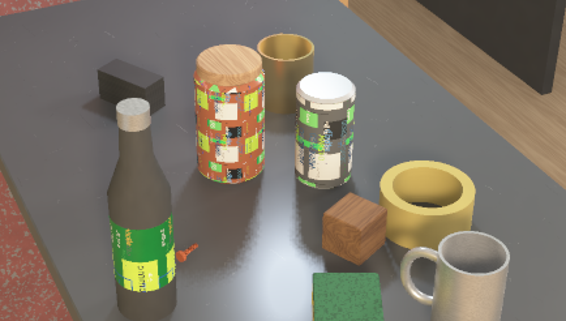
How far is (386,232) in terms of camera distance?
1.218m

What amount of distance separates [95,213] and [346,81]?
31.7 centimetres

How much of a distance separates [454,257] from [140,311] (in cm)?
31.0

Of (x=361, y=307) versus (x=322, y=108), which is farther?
(x=322, y=108)

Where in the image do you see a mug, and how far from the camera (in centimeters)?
(284, 71), 139.2 centimeters

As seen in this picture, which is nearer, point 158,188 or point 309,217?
point 158,188

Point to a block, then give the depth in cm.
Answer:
(131,84), 140.4 cm

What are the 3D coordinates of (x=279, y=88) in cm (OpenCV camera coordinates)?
(-0.4, -9.1, 140.6)

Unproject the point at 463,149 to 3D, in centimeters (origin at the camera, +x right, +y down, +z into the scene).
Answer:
(21.9, -1.4, 136.4)

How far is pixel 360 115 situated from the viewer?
1.426m

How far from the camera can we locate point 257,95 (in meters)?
1.244

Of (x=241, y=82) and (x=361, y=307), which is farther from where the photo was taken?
(x=241, y=82)

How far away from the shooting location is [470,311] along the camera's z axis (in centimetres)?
104.3

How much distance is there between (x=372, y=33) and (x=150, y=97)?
1.224 ft

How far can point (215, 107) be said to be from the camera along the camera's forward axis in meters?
1.236

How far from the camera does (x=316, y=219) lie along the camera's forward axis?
124.5 cm

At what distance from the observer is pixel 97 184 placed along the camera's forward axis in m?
1.295

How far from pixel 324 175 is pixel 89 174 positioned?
0.277 metres

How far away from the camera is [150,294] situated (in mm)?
1085
